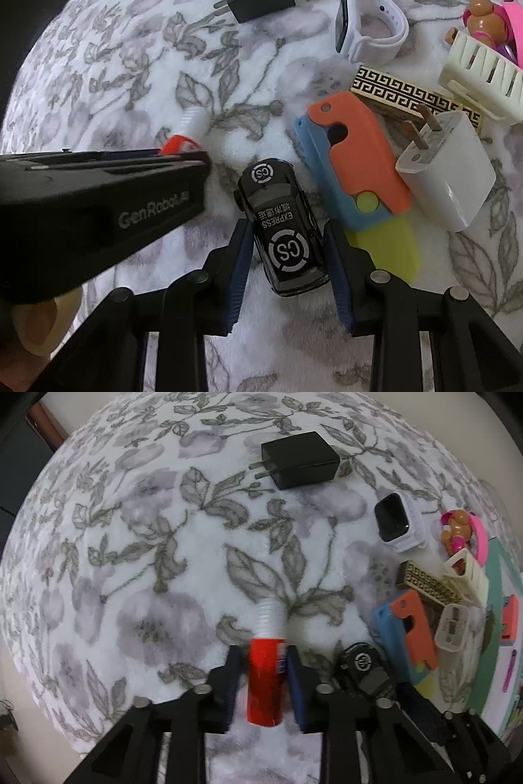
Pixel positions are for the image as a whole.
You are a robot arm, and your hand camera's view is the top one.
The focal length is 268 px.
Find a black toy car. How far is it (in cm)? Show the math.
Position in the image: (283, 228)
Edges: (254, 238), (313, 215)
Size in the image = √((313 − 254)² + (238 − 215)²) = 63 px
True size ≈ 2.7 cm
Depth = focal length × true size / size in the image = 268 × 2.7 / 63 = 11.5 cm
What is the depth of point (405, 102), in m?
0.133
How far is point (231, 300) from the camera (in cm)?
6.9
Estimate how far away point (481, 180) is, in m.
0.101
